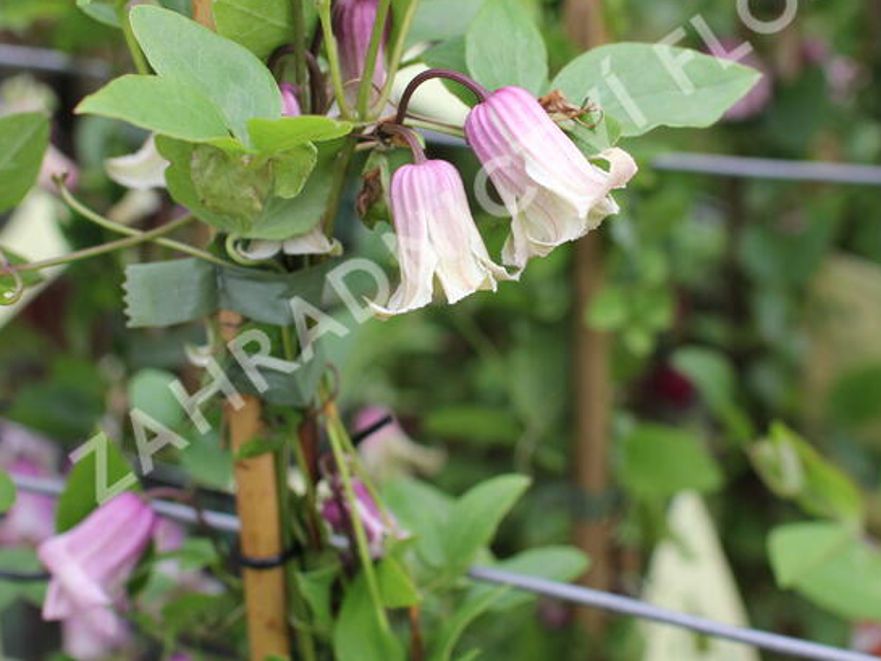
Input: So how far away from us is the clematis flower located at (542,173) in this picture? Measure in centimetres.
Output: Estimated at 30.2 cm.
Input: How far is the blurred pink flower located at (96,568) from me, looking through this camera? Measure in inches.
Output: Maybe 14.5 in.
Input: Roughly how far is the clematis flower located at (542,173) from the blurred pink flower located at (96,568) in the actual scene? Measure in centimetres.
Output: About 13.7 cm apart.
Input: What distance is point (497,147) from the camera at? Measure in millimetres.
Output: 306 mm from the camera.
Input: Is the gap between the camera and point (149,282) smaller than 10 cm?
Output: Nope.
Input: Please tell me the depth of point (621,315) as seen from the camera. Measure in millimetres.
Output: 527 mm or so.
